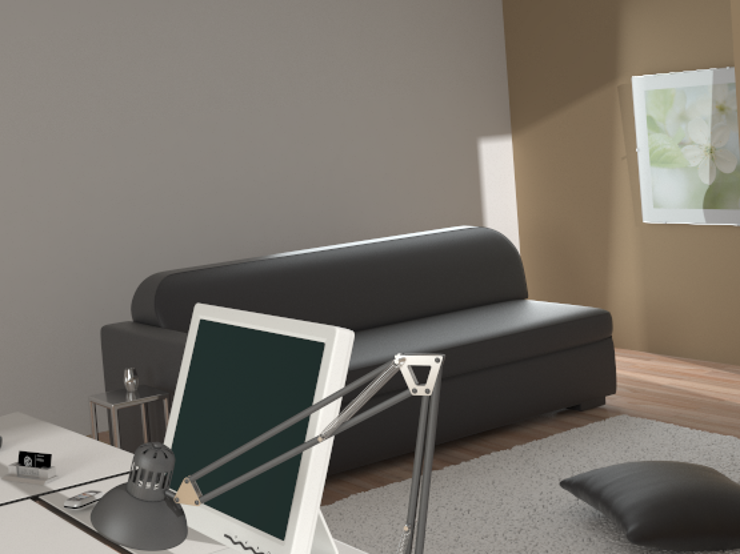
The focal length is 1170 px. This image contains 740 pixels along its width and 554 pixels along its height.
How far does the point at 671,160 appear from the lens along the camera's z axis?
6.43 metres

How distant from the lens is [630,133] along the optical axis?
666 centimetres

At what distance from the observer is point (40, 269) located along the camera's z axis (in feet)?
18.4

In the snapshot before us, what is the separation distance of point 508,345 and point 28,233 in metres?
2.32

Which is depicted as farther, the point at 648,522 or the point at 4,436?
the point at 648,522

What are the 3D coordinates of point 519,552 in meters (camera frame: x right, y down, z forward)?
(0.47, 0.87, 3.86)

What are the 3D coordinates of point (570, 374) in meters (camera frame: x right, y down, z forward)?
(0.91, 0.44, 5.49)

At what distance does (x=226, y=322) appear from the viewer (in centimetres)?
211

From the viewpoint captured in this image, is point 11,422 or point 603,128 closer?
point 11,422

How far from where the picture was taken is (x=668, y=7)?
20.7 ft

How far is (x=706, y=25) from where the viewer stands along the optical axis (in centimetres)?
615

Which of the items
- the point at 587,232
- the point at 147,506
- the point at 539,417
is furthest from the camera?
the point at 587,232

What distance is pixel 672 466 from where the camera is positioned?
4.01 meters

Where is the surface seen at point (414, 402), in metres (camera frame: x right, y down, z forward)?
(0.18, 0.52, 4.95)

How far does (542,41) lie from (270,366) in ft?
18.0

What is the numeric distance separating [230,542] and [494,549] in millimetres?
2082

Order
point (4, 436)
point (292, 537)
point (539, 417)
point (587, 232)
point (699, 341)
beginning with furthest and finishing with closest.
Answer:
point (587, 232) > point (699, 341) > point (539, 417) > point (4, 436) > point (292, 537)

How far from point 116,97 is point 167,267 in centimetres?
91

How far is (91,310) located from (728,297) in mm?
3304

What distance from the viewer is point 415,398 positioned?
495 cm

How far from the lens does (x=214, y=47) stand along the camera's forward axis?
20.0 feet

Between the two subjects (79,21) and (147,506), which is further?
(79,21)

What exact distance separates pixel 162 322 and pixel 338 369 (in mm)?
3189
